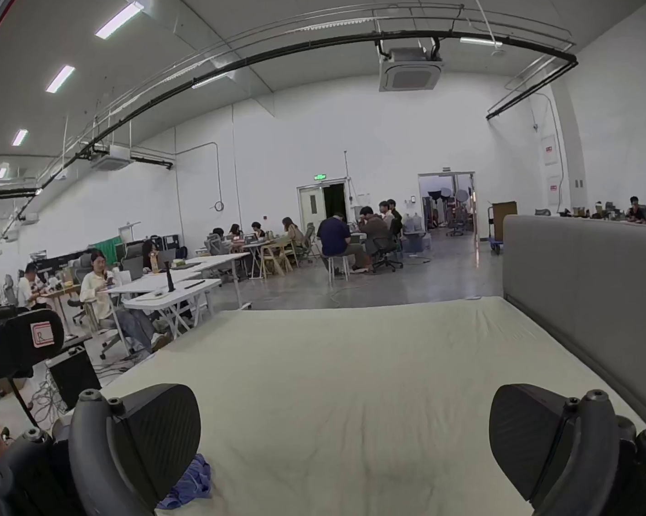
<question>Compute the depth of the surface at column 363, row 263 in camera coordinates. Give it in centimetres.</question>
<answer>471.8 cm from the camera.</answer>
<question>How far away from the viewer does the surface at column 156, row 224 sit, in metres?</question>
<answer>It's roughly 8.817 m from the lens.</answer>
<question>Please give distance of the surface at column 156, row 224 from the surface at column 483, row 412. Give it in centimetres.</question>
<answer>Roughly 1096.4 cm.</answer>
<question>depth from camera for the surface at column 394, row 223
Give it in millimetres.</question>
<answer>5064 mm, roughly.</answer>
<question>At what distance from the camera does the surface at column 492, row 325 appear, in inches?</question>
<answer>41.5 in, roughly.</answer>
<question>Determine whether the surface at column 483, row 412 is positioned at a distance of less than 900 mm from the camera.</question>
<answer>yep</answer>
